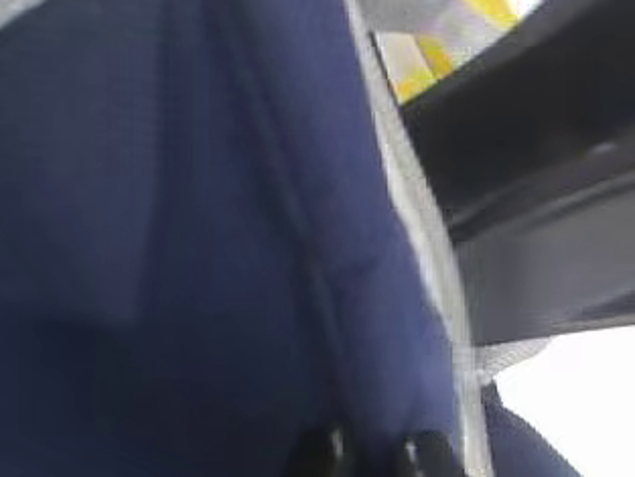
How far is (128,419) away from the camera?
12.6 cm

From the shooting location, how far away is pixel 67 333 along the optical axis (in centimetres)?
12.5

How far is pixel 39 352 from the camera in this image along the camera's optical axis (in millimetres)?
126

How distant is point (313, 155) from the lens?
110mm

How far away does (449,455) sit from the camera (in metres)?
0.107

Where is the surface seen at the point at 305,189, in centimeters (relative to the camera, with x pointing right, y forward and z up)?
(-0.1, 11.1, 0.5)

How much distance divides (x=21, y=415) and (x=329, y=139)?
53 mm

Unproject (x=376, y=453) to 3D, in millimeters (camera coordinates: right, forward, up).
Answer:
(6, 109, -24)

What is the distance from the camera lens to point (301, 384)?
0.117 meters

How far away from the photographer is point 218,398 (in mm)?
123

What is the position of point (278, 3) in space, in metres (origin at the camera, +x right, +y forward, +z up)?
(-0.004, 0.109, 0.026)

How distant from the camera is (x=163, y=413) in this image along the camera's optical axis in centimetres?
12.6

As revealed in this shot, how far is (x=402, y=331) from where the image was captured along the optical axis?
111 millimetres
